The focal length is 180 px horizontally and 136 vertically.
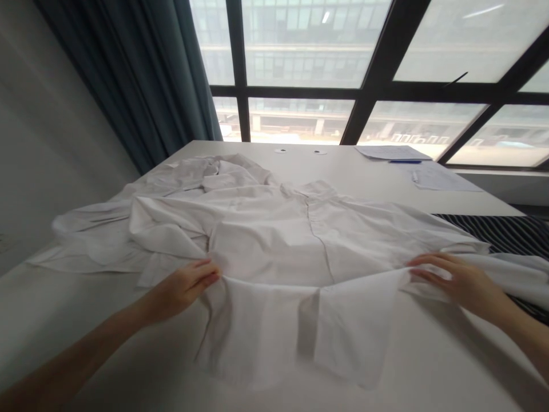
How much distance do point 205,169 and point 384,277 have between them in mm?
618

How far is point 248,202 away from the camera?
1.507ft

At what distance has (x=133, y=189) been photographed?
54.7cm

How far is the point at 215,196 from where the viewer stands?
1.486 ft

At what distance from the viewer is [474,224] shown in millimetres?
460

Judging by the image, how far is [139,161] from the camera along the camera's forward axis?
1309mm

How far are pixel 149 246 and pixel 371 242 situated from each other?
471mm

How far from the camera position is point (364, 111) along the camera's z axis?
1195 mm

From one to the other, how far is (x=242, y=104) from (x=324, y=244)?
1343 mm

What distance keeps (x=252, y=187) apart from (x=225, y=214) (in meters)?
0.150

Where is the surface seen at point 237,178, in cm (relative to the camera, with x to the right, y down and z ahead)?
(-11.6, -11.2, 55.4)

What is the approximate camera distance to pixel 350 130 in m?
1.307

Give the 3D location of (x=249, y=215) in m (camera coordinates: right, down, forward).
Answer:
(-0.060, 0.030, 0.419)

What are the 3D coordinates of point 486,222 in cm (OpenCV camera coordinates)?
(53.4, 5.4, 46.6)

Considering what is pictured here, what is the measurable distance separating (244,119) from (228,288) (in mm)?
1423

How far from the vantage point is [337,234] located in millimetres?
429

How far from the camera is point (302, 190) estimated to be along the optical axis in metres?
0.579

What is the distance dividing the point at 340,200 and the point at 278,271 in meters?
0.331
